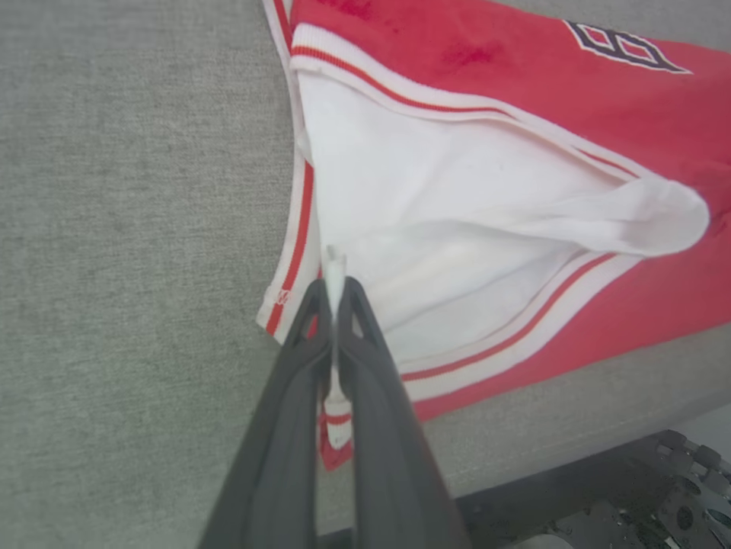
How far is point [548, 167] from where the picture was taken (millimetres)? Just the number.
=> 166
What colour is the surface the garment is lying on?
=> Grey
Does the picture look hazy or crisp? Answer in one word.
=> Hazy
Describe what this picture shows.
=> A gripper is pinching the edge of a red and white garment with striped trim that lies on a grey fabric surface.
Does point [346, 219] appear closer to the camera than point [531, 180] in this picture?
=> yep
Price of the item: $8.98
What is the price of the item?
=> The item's price is $8.98.
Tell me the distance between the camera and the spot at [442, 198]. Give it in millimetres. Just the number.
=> 149
